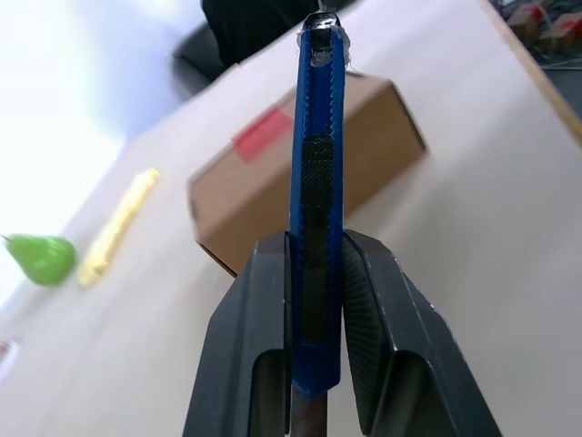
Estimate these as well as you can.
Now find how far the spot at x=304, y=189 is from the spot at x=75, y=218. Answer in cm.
78.6
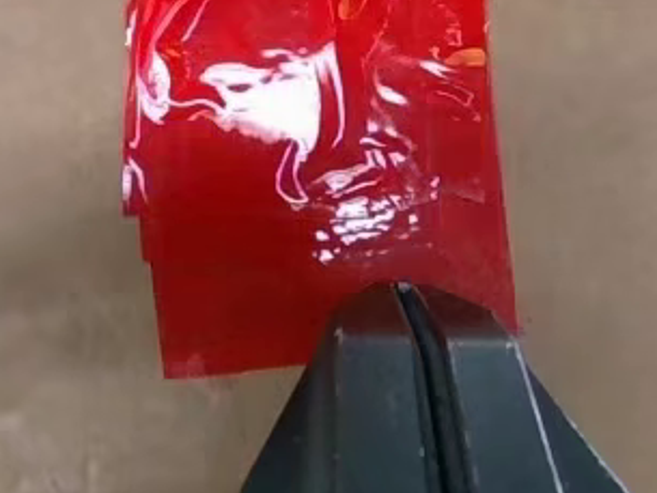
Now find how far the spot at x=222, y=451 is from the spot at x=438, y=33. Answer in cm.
5.8
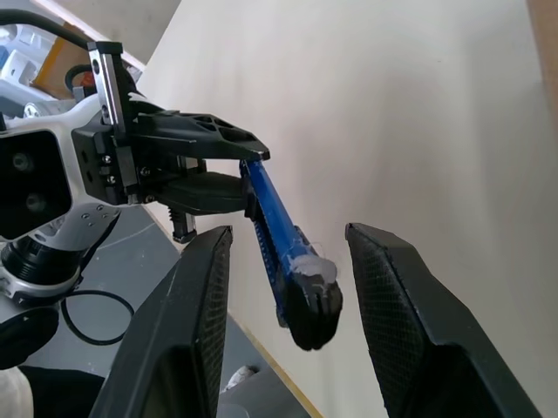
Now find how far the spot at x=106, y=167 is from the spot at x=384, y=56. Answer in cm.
19.6
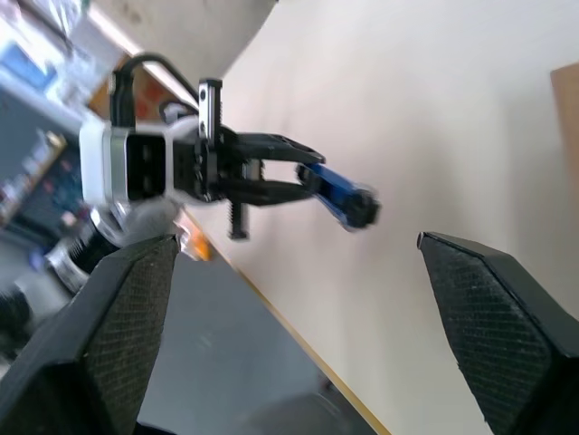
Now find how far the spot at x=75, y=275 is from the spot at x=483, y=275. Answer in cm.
35.2
